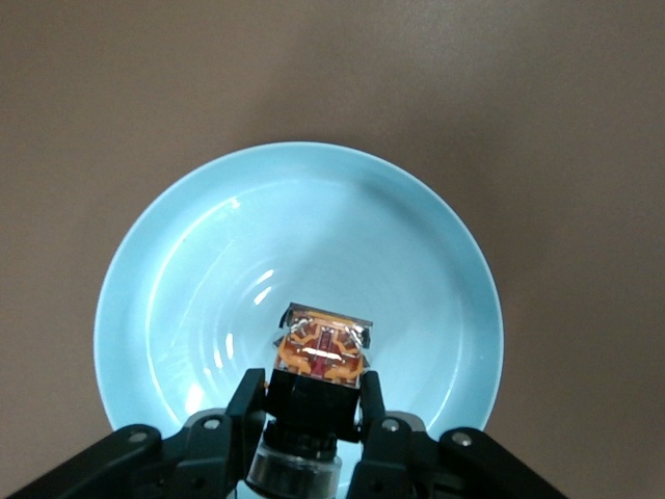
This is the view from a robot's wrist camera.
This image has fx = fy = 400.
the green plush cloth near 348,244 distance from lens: Not in this picture
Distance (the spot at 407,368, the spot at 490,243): 8 cm
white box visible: No
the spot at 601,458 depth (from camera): 21 cm
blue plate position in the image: 197,281
